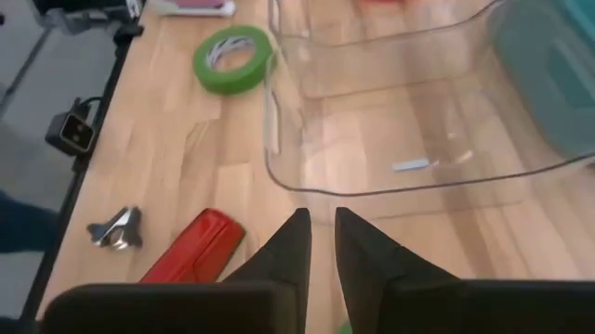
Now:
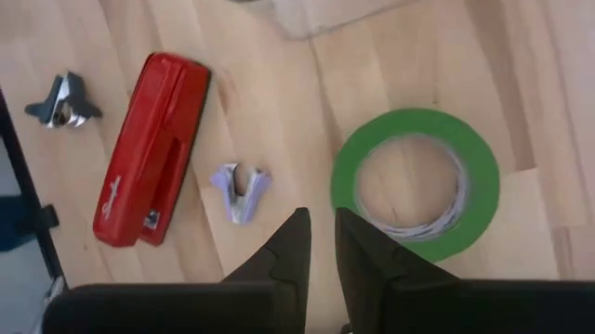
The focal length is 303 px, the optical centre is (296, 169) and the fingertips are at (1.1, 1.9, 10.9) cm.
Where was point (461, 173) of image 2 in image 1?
out of view
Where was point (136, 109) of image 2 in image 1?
[178, 245]
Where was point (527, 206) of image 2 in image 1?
out of view
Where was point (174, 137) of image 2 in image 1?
[197, 278]
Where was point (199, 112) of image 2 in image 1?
[225, 262]
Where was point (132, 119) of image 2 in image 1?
[172, 253]
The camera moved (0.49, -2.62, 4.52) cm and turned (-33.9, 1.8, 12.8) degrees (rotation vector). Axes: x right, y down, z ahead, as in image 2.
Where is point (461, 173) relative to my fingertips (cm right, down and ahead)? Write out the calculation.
Match in image 1: out of view, so can't triangulate
Estimated depth ≈ 22.9 cm
Right of the camera ≈ 12.6 cm
Down from the camera ≈ 0.4 cm
Offset = (right, down, depth) - fingertips = (12.6, 0.4, 22.9) - (1.1, 1.9, 10.9) = (11.5, -1.5, 12.0) cm
Is that point where the fingertips would close? no
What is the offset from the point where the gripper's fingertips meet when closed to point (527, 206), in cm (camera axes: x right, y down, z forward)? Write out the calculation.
Match in image 1: out of view, so can't triangulate
Estimated depth ≈ 23.8 cm
Right of the camera ≈ 18.4 cm
Down from the camera ≈ 3.0 cm
Offset = (right, down, depth) - fingertips = (18.4, 3.0, 23.8) - (1.1, 1.9, 10.9) = (17.3, 1.1, 12.9) cm
Is that point where the fingertips would close? no
